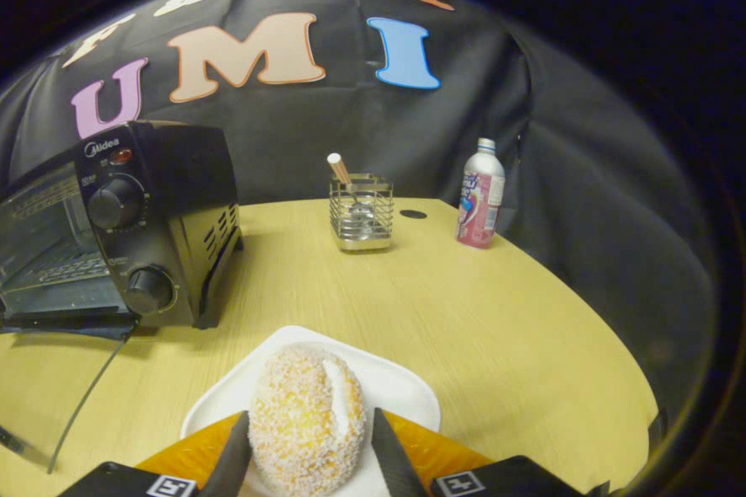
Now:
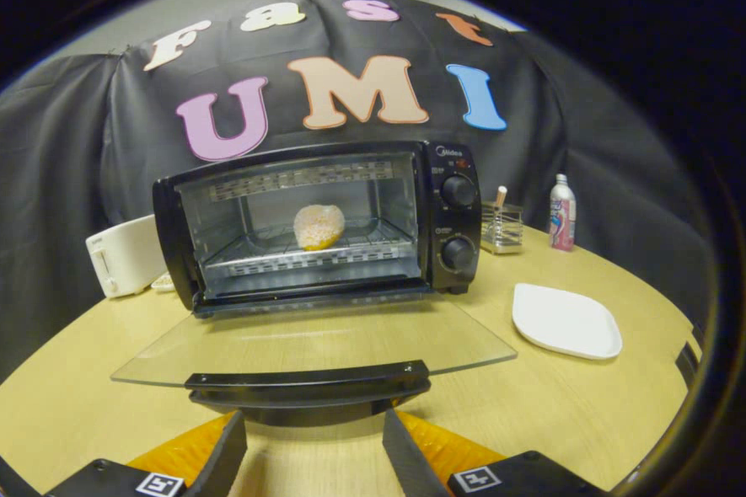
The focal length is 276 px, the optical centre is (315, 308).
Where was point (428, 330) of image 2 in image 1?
[117, 384]
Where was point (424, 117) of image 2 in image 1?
[319, 75]
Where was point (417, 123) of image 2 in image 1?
[308, 82]
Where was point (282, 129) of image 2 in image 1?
[155, 105]
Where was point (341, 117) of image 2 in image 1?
[213, 85]
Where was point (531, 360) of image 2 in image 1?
hidden
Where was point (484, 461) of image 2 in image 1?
on the gripper
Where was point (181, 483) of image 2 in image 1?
on the gripper
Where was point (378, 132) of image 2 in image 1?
[254, 96]
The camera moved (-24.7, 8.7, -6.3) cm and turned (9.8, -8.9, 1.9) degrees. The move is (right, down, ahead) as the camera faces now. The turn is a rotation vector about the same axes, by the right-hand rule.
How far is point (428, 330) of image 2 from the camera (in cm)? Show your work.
In image 1: (117, 384)
Lens distortion: too large to triangulate
Estimated depth ≈ 24.6 cm
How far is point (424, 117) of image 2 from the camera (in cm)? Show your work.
In image 1: (319, 75)
Lens distortion: too large to triangulate
Estimated depth ≈ 53.5 cm
